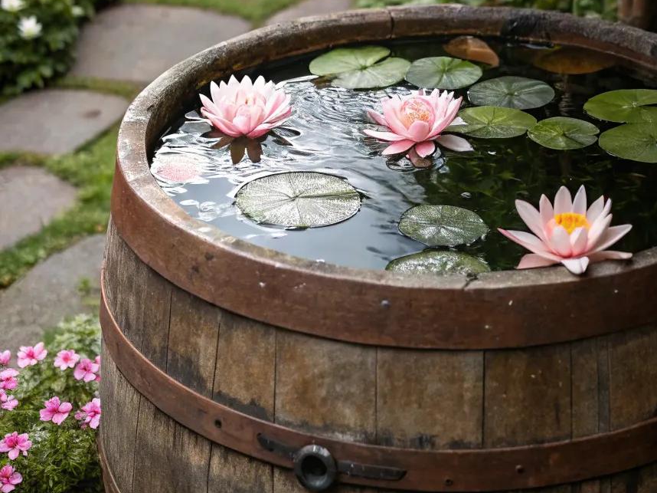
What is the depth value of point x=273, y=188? 6.9 feet.
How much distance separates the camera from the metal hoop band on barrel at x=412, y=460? 6.1 feet.
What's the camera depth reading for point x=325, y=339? 6.2 feet.
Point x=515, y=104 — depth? 7.5 feet.
